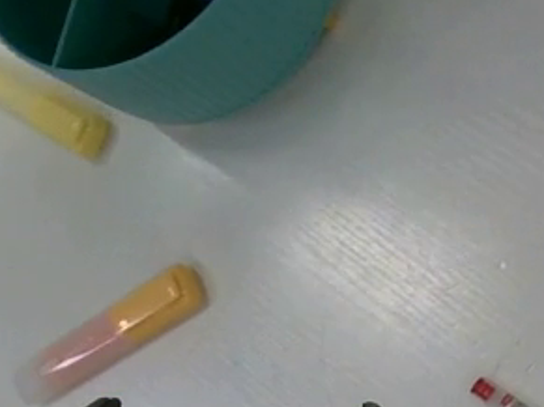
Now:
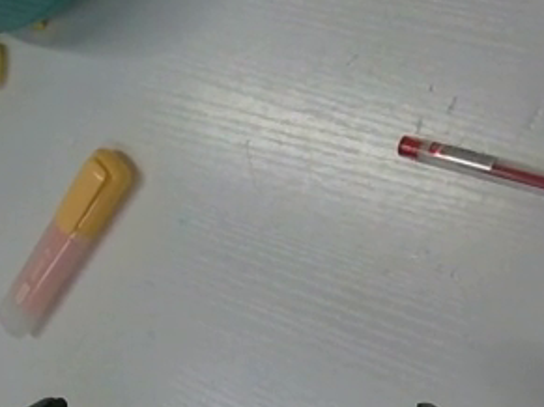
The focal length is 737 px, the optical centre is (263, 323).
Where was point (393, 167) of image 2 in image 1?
[460, 400]
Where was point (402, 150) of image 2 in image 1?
[475, 389]
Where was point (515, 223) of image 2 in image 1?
out of view
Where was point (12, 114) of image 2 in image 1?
[97, 192]
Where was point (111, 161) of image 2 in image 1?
[186, 281]
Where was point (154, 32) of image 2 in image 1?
[270, 180]
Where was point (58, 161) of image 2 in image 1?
[129, 255]
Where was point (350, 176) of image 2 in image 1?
[416, 389]
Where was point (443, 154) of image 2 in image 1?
out of view
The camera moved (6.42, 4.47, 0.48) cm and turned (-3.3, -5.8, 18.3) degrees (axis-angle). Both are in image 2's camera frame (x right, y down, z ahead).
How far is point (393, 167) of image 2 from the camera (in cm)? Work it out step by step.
Same point in image 1: (460, 400)
Lens distortion: small
Corrected for the turn = (460, 400) rotated by (3.3, 5.8, -18.3) degrees = (549, 280)
Shift in x = 549 - 393 = 156 px
Pixels from centre = 549 - 263 = 286 px
Depth = (focal length * move right - pixels from centre * move ahead) / shift = (737 * 6.42 - 286 * 0.48) / 156 = (4731.54 - 137.28) / 156 = 4594.26 / 156 = 29.5 cm
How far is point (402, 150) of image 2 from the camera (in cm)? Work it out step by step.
Same point in image 1: (475, 389)
Lens distortion: small
Corrected for the turn = (475, 389) rotated by (3.3, 5.8, -18.3) degrees = (561, 264)
Shift in x = 561 - 402 = 159 px
Pixels from centre = 561 - 263 = 298 px
Depth = (focal length * move right - pixels from centre * move ahead) / shift = (737 * 6.42 - 298 * 0.48) / 159 = (4731.54 - 143.04) / 159 = 4588.5 / 159 = 28.9 cm
